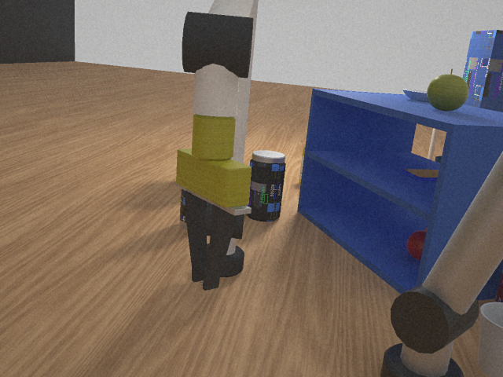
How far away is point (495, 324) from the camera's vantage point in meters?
0.628

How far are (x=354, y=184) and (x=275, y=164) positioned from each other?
0.256 metres

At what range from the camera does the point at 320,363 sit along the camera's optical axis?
0.648 meters

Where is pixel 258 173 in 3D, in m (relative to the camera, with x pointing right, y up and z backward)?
(0.015, 0.032, -1.113)

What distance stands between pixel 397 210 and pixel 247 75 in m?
0.878

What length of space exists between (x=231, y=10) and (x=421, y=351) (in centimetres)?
43.1

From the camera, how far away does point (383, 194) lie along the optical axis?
0.902 metres

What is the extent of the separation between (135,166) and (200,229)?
3.225ft

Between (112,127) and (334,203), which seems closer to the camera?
(334,203)

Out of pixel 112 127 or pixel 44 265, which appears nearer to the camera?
pixel 44 265

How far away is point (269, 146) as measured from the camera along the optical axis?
2000 millimetres

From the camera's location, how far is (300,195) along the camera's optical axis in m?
1.221

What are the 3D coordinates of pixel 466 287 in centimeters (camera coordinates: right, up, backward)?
(22.9, -10.5, -53.7)

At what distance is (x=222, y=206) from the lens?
516 millimetres

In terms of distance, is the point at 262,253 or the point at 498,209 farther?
the point at 262,253

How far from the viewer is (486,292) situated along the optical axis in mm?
864

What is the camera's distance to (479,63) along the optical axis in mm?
1341
